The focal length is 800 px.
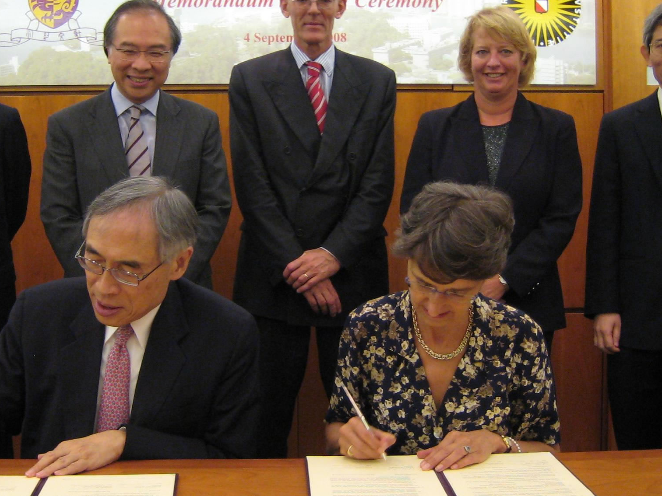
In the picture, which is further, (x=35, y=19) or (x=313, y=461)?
(x=35, y=19)

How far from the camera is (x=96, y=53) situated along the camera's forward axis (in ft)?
12.7

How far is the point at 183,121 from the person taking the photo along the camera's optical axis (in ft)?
9.39

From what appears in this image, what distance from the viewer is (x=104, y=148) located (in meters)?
2.78

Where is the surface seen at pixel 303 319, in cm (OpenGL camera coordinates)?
(-10, -25, -286)

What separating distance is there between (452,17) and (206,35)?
48.5 inches

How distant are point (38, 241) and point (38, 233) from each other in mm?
37

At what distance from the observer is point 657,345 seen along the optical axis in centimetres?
278

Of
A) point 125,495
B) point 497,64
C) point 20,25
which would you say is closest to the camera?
point 125,495

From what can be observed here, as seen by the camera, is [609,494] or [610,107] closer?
[609,494]

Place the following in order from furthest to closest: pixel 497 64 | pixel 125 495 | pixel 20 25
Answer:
1. pixel 20 25
2. pixel 497 64
3. pixel 125 495

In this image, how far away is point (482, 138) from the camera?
2910 mm

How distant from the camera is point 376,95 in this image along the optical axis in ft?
9.71

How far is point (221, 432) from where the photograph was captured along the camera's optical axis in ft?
6.04

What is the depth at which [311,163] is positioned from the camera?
9.48 ft

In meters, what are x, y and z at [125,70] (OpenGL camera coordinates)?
(-0.73, 0.63, -2.80)

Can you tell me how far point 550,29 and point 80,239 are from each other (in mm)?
2614

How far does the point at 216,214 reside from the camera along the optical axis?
2.84 meters

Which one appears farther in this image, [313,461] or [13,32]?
[13,32]

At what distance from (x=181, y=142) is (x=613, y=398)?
1766 millimetres

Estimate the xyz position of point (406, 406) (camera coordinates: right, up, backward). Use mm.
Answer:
(172, -368, -1906)

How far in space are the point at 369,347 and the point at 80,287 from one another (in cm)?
70

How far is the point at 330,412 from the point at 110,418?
52cm
